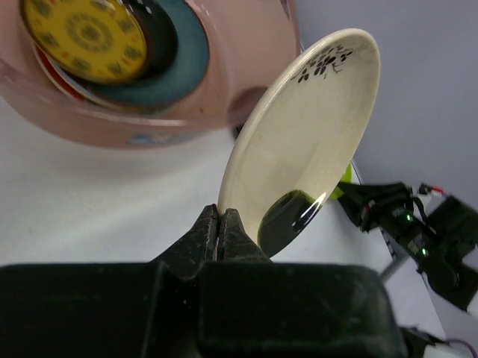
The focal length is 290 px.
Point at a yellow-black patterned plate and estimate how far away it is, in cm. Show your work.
Location: (86, 38)
Opposite edges: (35, 42), (146, 42)
Size in the image = 146 - 35 = 111 px
Actual size ≈ 12.9 cm
Depth = focal length · actual size / size in the image = 290 · 12.9 / 111 = 33.7 cm
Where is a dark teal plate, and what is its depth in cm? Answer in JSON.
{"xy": [187, 67], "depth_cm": 42.0}
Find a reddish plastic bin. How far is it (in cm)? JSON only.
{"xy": [246, 74], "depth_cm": 56.7}
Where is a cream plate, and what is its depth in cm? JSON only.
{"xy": [306, 142], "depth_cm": 19.6}
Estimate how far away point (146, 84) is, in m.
0.385
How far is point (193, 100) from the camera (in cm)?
49.2
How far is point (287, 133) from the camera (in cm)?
17.4
